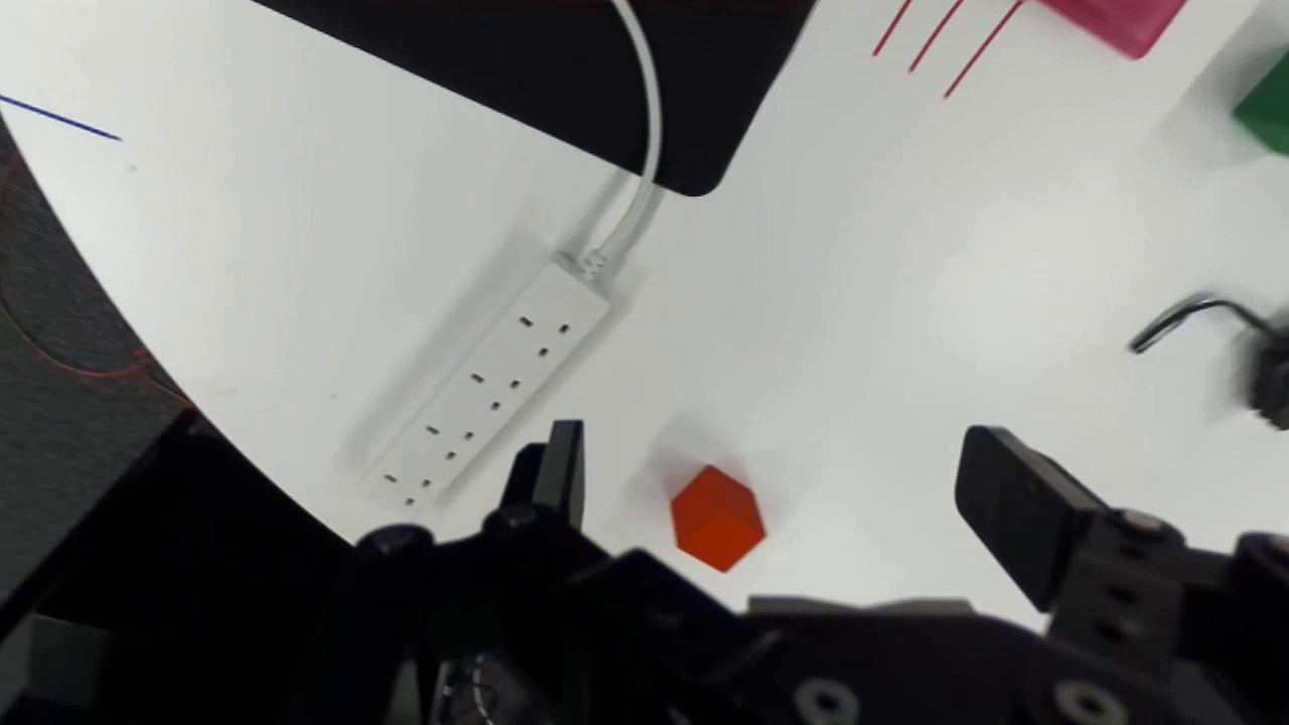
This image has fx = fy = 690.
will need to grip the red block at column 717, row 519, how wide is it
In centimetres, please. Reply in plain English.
To grasp the red block at column 717, row 519, the gripper must open about 6.9 centimetres.
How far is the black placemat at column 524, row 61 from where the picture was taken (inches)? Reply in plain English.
The estimated depth of the black placemat at column 524, row 61 from the camera is 15.2 inches.
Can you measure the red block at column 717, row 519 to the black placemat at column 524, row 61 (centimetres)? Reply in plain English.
A string stretched from the red block at column 717, row 519 to the black placemat at column 524, row 61 would measure 32.9 centimetres.
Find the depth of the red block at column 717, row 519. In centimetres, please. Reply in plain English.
Looking through the camera, the red block at column 717, row 519 is about 50.1 centimetres away.
